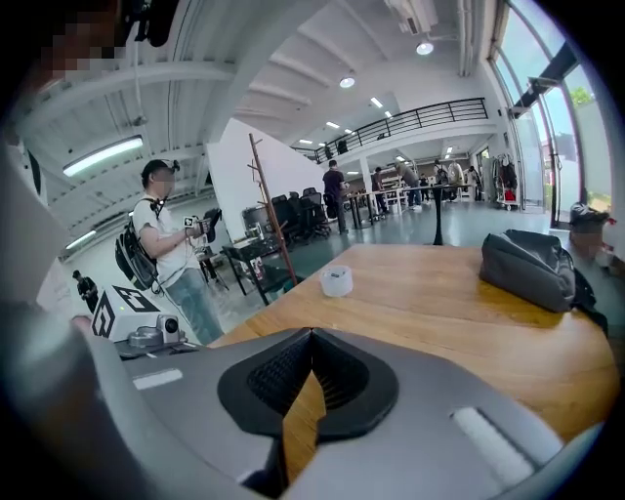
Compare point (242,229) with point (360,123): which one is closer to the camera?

point (242,229)

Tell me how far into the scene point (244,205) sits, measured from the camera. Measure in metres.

about 2.47 m

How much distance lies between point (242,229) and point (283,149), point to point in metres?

about 2.74 m

